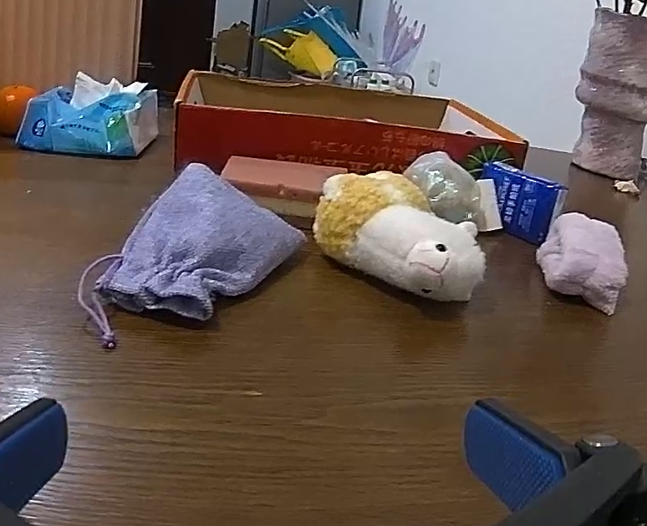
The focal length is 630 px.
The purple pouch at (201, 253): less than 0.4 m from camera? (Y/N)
Y
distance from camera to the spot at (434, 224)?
0.383 m
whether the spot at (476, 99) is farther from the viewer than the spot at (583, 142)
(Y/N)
Y
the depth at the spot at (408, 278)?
0.365 m
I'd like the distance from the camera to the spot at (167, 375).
0.282 m
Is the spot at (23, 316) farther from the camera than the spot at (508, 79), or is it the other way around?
the spot at (508, 79)
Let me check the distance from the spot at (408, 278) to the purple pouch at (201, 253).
0.121 m
